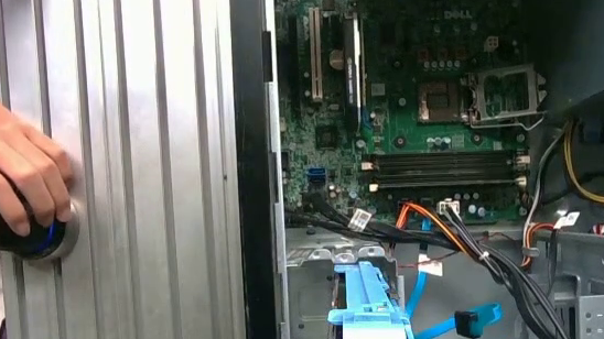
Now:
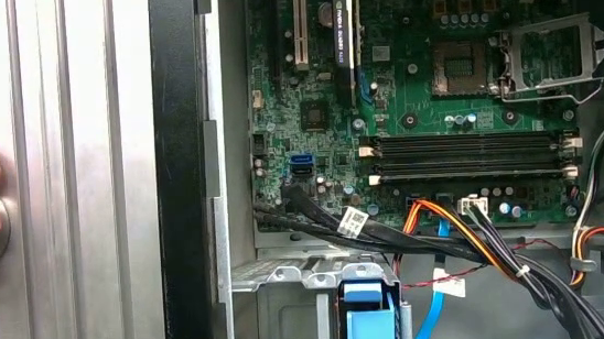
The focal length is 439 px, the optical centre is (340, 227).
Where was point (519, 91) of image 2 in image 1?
[483, 120]
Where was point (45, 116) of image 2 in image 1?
[108, 135]
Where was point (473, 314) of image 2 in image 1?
[448, 288]
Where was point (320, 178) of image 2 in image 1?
[331, 186]
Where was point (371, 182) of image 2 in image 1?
[371, 189]
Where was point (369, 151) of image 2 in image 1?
[370, 165]
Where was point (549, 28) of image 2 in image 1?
[505, 73]
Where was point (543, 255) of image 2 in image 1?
[502, 245]
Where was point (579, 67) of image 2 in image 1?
[527, 103]
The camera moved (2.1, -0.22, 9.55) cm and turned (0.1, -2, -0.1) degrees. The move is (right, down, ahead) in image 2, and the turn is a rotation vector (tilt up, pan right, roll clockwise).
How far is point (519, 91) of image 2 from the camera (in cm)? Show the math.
In image 1: (483, 120)
Lens distortion: small
With the camera's turn undone = (483, 120) rotated by (-0.1, 2, 0.1) degrees = (500, 120)
Shift in y = 120 - 91 = 29 px
Pixels from centre = 120 - 227 = -107 px
Depth = (focal length * move down - pixels from centre * move ahead) / shift = (439 * (-0.22) - (-107) * 9.55) / 29 = (-96.58 - (-1021.85)) / 29 = 925.27 / 29 = 31.9 cm
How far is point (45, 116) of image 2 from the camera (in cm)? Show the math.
In image 1: (108, 135)
Lens distortion: small
With the camera's turn undone = (108, 135) rotated by (-0.1, 2, 0.1) degrees = (127, 137)
Shift in x = 127 - 45 = 82 px
Pixels from centre = 127 - 340 = -213 px
Depth = (focal length * move right - pixels from centre * move ahead) / shift = (439 * 2.1 - (-213) * 9.55) / 82 = (921.9 - (-2034.15)) / 82 = 2956.05 / 82 = 36.0 cm
